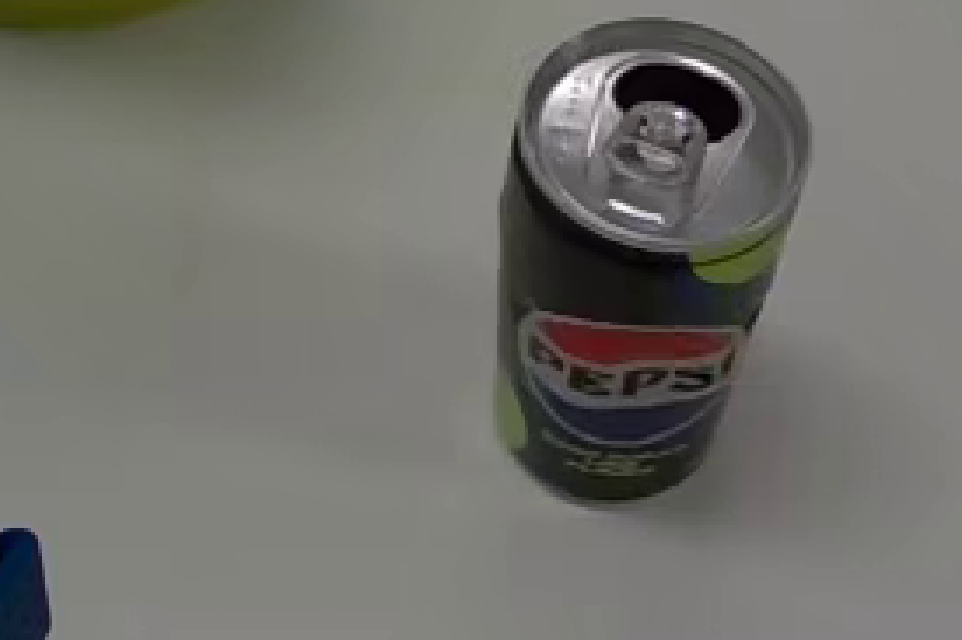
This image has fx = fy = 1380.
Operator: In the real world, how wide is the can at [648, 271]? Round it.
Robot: about 0.05 meters
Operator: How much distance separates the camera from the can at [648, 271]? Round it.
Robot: about 0.23 meters
